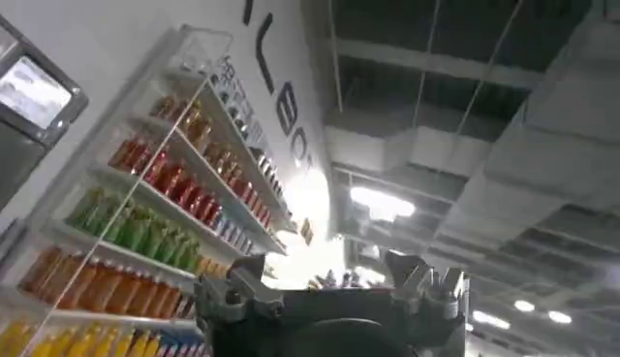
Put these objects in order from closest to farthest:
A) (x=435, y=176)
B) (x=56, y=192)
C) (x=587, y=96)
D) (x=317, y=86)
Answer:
1. (x=56, y=192)
2. (x=587, y=96)
3. (x=317, y=86)
4. (x=435, y=176)

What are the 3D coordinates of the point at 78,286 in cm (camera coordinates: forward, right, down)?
(128.7, -96.3, 42.5)

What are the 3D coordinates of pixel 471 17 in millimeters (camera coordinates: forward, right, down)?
(3379, 1720, -1783)

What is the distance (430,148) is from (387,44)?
1.927 meters

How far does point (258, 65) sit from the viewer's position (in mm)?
2608

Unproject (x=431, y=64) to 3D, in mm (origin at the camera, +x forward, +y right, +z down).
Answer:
(3494, 1327, -1317)

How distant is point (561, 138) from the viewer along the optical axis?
117.14 inches

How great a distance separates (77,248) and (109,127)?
0.551 meters

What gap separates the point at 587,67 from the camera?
226.8 cm

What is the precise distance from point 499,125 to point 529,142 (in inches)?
42.29

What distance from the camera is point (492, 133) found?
4.171m

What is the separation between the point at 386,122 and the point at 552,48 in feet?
6.719

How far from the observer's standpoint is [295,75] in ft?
10.967

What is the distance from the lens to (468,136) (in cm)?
423.2

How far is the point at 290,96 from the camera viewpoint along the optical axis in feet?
11.052

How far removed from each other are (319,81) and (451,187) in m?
3.010

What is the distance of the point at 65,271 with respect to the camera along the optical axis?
1.217 m

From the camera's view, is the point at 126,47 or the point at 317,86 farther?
the point at 317,86

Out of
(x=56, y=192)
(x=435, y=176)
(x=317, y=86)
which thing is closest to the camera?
(x=56, y=192)

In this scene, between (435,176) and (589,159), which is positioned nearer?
(589,159)

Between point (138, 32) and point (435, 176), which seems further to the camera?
point (435, 176)

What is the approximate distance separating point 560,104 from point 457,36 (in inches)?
49.92

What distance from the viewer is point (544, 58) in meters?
3.030
